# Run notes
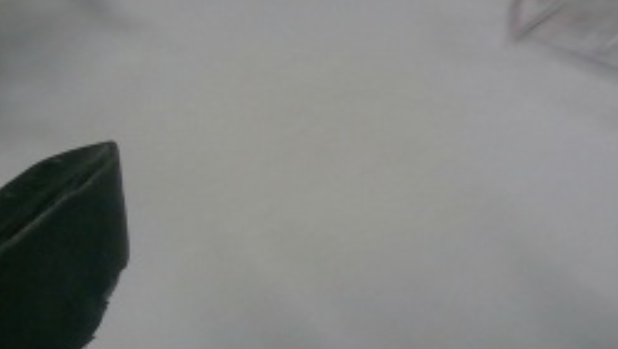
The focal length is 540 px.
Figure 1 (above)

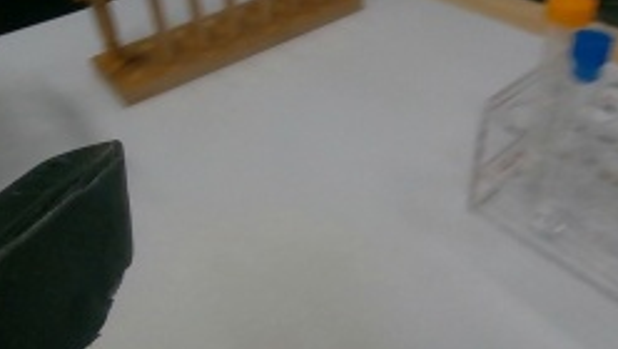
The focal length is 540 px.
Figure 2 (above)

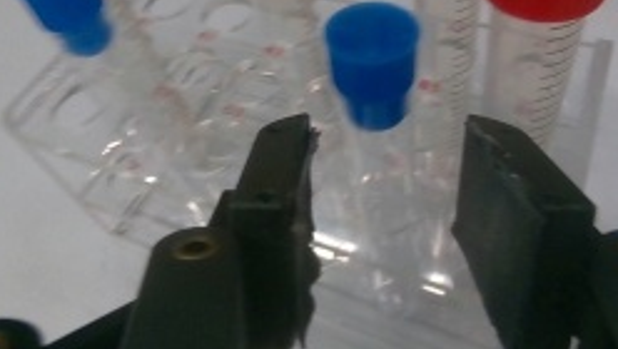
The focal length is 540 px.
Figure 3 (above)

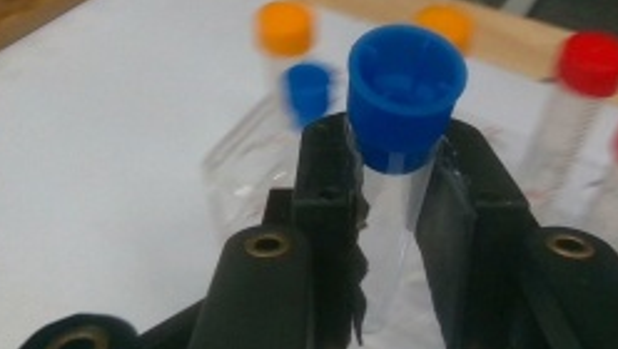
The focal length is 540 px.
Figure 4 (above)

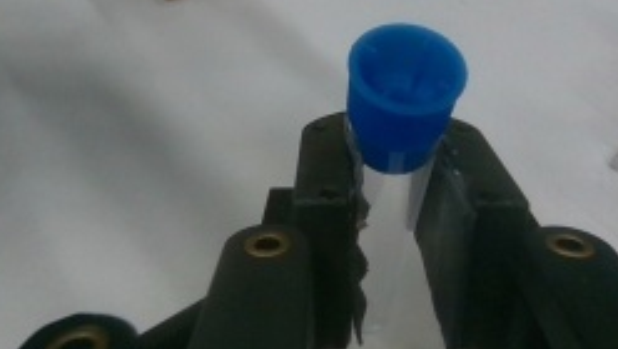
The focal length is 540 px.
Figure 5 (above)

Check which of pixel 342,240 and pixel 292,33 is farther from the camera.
pixel 292,33
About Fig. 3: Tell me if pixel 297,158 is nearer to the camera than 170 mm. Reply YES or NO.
YES.
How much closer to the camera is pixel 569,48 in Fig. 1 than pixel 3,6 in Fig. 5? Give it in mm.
70
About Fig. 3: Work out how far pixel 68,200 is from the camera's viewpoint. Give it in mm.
233
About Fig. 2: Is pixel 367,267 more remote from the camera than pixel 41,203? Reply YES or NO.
YES.
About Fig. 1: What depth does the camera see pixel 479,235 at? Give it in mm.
190
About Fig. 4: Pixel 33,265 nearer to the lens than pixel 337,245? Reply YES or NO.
NO.
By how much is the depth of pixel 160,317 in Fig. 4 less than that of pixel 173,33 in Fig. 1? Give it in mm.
86
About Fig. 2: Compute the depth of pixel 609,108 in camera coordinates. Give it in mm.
256
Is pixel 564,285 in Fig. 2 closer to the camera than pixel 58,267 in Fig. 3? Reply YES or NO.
NO.
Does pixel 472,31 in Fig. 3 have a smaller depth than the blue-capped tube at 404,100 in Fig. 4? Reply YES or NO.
NO.
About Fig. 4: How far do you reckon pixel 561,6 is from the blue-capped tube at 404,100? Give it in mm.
1642
